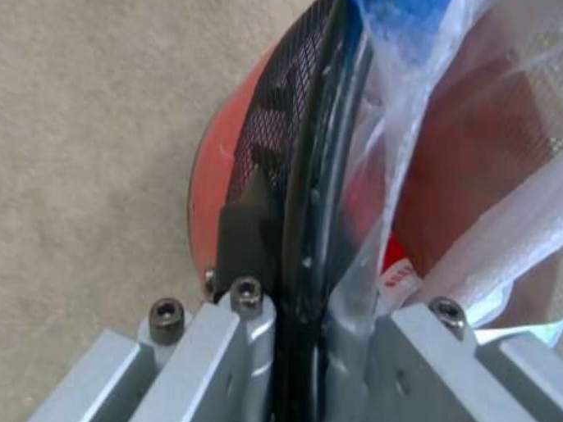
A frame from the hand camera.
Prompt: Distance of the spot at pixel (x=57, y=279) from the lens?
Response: 32.5 cm

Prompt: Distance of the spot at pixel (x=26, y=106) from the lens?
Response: 31.2 cm

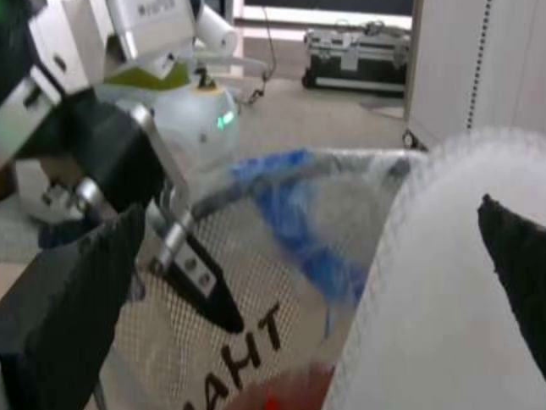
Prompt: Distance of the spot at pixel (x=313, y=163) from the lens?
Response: 22.6 cm

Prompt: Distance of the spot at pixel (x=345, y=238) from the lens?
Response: 23.2 cm

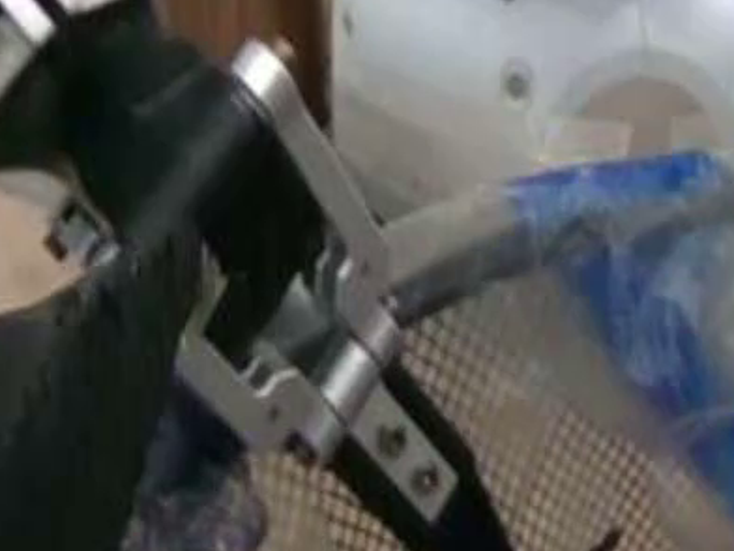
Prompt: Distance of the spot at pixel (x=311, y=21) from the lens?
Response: 108.8 cm

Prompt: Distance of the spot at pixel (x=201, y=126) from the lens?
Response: 15.4 cm

